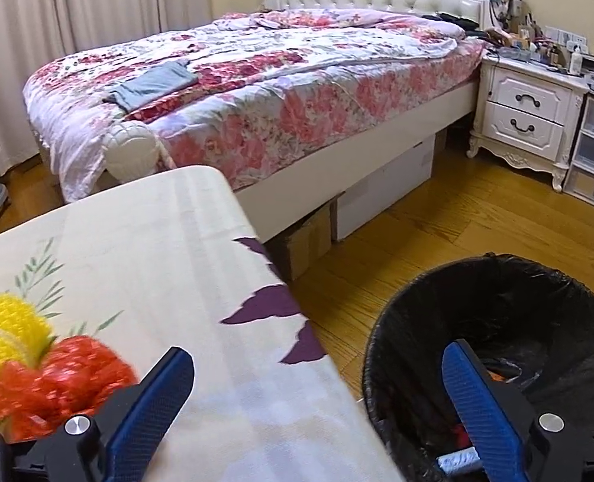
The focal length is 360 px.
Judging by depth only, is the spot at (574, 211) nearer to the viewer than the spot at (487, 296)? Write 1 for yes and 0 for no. 0
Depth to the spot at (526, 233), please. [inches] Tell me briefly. Roughly 48.0in from the viewpoint.
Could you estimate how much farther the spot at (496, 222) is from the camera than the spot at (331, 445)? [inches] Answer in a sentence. The gap is 44.6in.
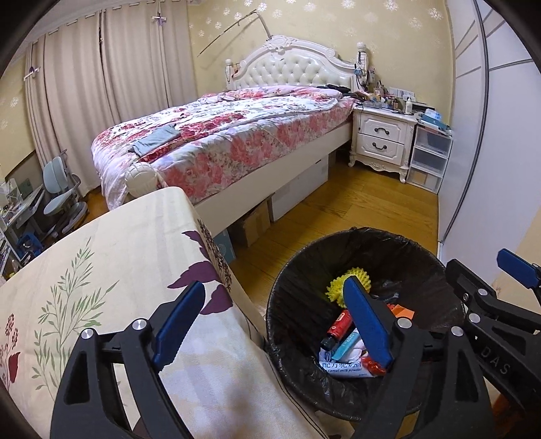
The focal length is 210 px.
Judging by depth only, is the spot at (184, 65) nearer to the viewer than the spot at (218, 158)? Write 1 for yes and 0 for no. 0
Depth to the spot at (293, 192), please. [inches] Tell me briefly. Roughly 48.9in from the viewpoint.
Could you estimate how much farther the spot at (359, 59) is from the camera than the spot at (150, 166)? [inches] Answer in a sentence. The gap is 33.1in.
